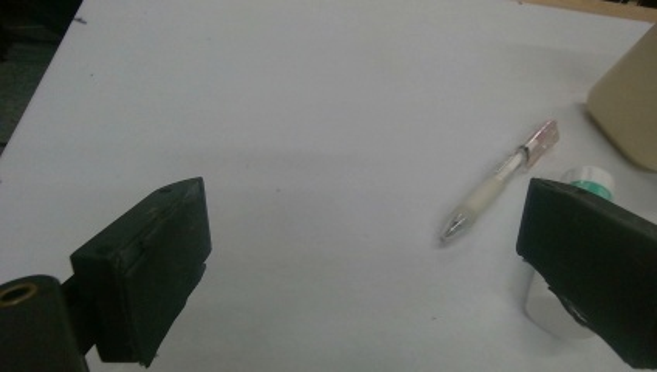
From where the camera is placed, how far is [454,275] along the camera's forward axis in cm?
15.6

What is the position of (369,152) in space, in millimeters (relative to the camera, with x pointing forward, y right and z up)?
(191, 23, 19)

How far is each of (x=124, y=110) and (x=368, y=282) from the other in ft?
0.490

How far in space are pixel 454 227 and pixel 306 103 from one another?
111 mm

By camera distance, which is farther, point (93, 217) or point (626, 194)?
point (626, 194)

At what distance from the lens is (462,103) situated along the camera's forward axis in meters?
0.239

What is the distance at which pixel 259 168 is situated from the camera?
169 mm

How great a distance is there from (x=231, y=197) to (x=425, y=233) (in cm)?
9.5

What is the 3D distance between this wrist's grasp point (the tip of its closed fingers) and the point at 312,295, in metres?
0.052

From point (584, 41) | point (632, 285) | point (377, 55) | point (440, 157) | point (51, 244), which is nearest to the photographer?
point (632, 285)

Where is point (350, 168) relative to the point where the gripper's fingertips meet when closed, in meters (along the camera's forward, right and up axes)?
(0.070, 0.002, 0.012)

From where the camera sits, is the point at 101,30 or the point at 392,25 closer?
the point at 101,30

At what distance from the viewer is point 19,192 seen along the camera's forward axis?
0.137 meters

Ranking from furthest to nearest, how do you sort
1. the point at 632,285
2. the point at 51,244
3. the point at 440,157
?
the point at 440,157 > the point at 51,244 > the point at 632,285

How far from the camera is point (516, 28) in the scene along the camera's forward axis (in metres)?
0.335

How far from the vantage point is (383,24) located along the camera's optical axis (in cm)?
28.3

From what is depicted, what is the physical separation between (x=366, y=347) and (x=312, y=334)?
0.022 metres

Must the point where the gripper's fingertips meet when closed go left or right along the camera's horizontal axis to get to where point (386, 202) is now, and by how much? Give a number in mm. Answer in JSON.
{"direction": "right", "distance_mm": 20}

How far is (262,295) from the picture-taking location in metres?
0.133

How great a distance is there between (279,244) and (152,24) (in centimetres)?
17.7

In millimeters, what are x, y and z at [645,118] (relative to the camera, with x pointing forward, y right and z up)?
(224, 212, 45)

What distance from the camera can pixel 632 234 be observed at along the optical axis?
0.066 meters

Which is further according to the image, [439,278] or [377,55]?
[377,55]

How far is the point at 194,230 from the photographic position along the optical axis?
0.082 meters

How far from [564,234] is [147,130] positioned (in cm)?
17.7

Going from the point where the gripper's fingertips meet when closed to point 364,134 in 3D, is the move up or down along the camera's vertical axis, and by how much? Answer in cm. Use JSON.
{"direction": "up", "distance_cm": 3.3}

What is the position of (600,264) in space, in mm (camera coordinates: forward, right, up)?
(73, 59, -17)
